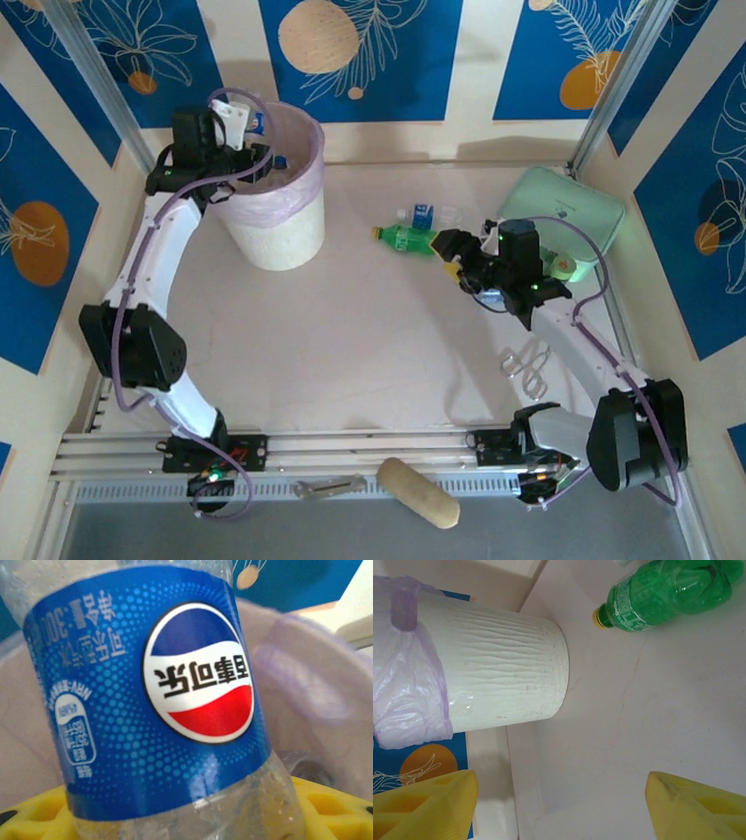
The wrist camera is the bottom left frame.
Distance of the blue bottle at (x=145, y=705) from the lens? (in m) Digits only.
0.051
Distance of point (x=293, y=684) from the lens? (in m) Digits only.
0.178
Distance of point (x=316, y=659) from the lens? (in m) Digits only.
0.158
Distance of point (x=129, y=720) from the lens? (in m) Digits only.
0.051
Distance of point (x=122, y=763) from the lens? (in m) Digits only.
0.051
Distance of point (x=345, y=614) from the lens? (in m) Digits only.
0.502
